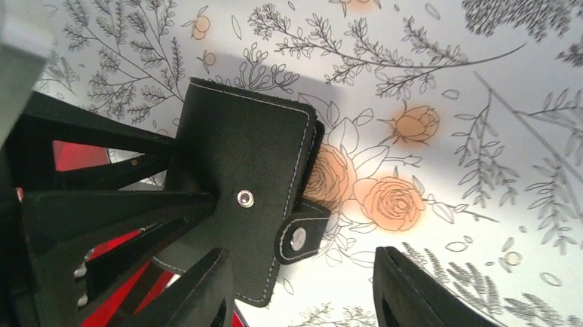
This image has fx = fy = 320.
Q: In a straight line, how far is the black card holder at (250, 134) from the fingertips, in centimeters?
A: The black card holder at (250, 134) lies roughly 7.9 centimeters from the fingertips.
